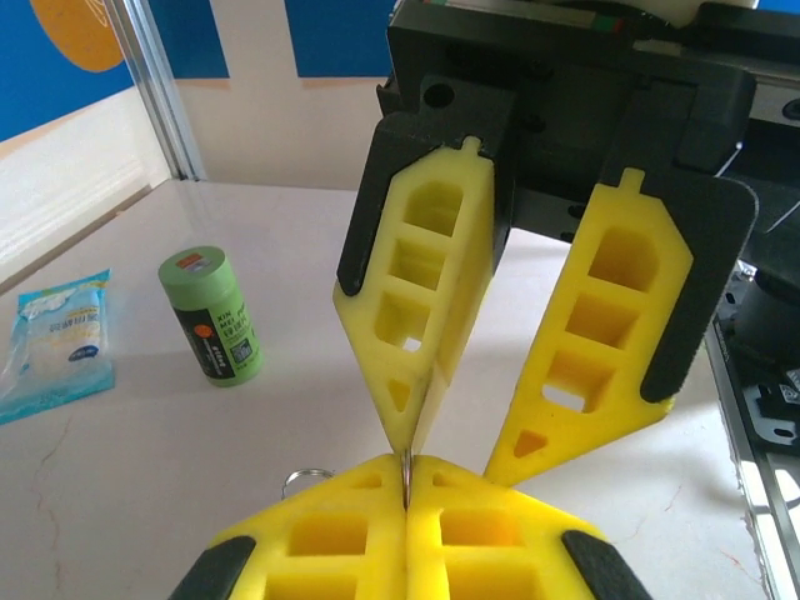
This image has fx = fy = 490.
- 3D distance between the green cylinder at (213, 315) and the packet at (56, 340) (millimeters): 200
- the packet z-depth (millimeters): 447
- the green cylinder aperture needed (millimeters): 49
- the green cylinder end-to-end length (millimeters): 115
